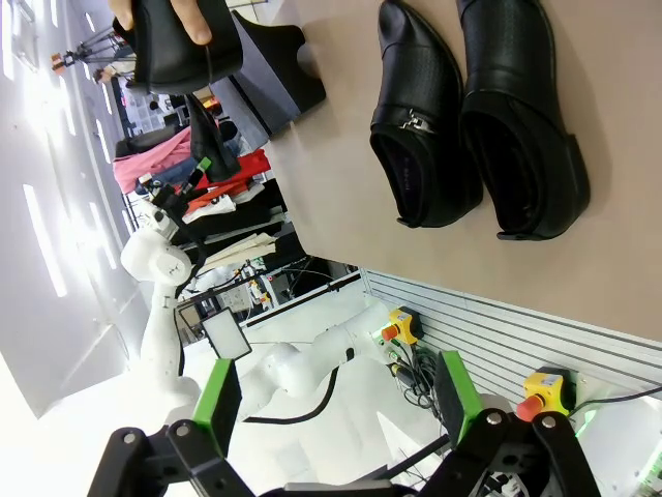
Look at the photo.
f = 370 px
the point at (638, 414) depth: 37.5 cm.
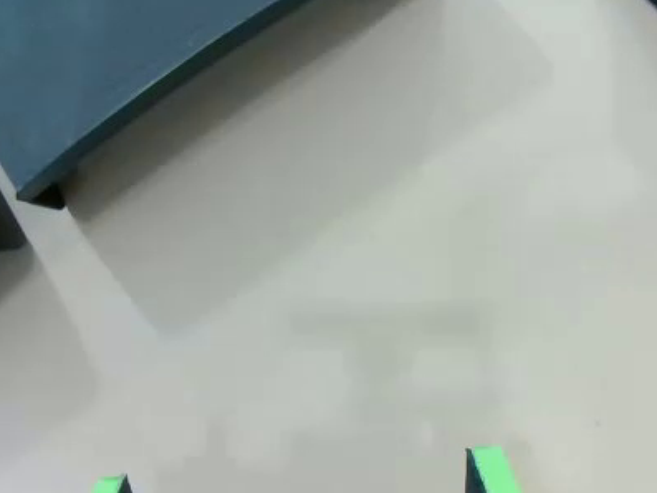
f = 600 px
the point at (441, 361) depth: 24.0 cm.
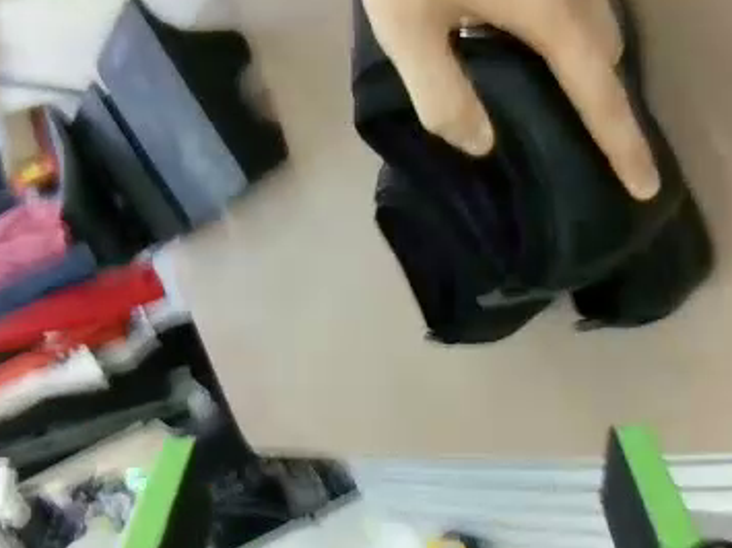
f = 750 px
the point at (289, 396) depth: 105.6 cm.
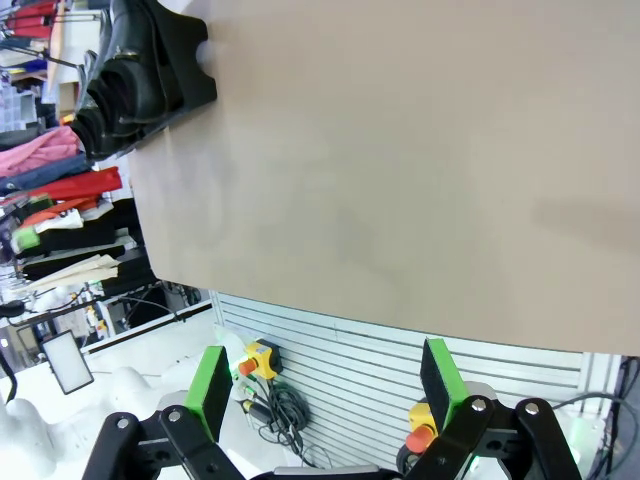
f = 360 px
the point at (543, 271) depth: 30.3 cm.
